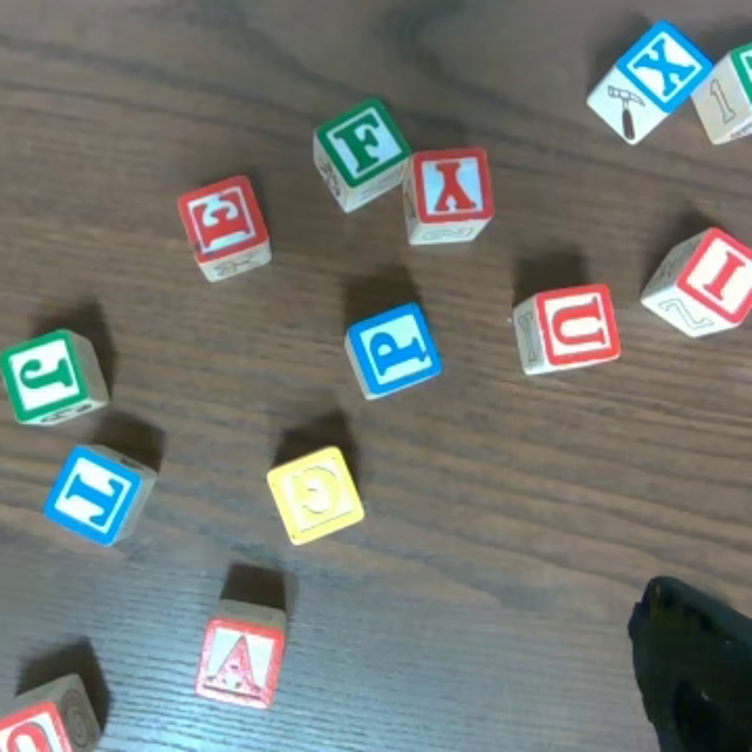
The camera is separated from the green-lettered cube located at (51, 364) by 26.6 centimeters.
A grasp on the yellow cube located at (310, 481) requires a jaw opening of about 3.0 centimeters.
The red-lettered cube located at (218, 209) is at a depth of 27.2 centimeters.
